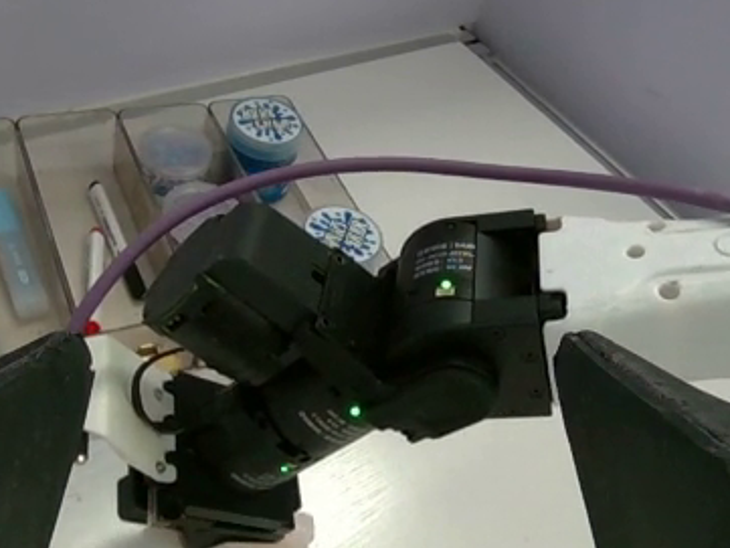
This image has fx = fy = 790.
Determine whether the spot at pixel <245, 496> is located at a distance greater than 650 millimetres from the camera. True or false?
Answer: false
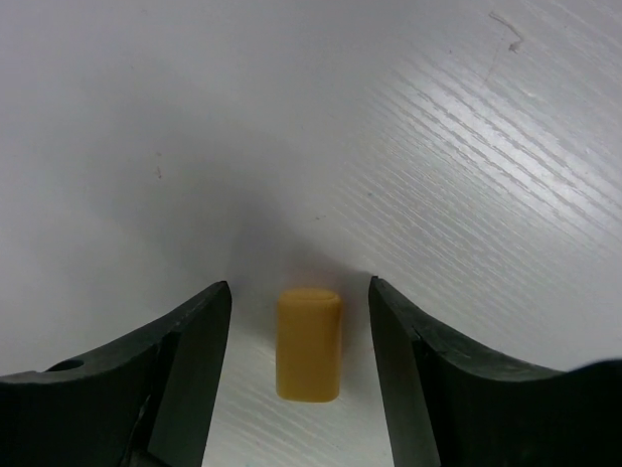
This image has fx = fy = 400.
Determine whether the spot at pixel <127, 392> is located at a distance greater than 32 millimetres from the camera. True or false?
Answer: true
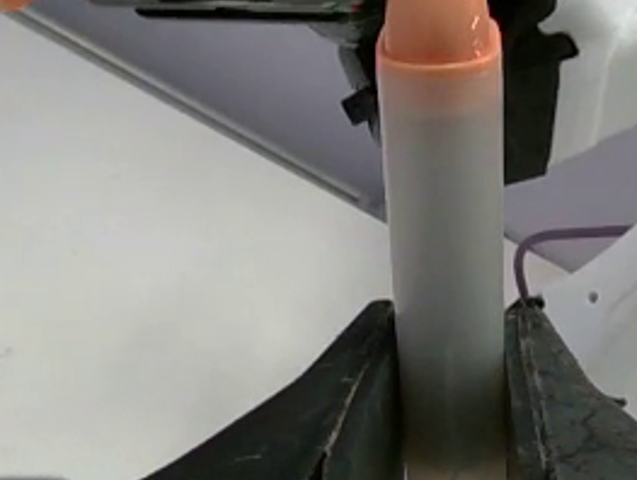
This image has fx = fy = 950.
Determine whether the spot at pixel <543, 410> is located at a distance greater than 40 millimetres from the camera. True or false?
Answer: true
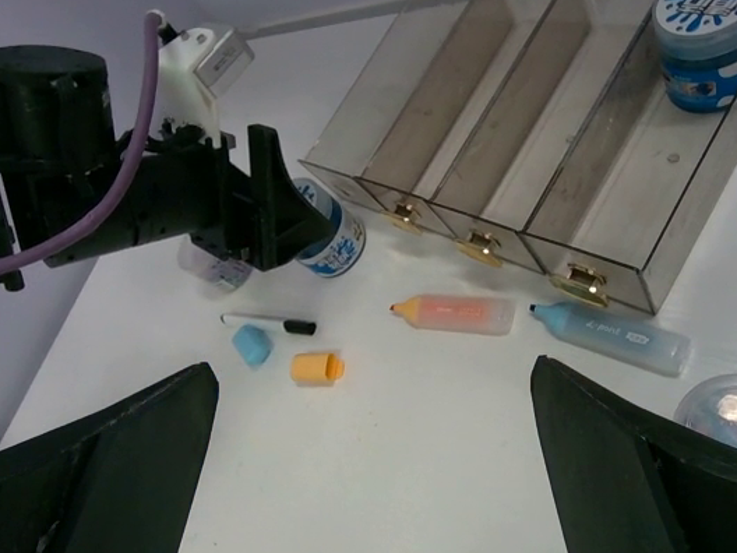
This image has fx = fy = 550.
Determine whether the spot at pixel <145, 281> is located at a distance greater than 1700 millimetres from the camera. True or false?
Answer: false
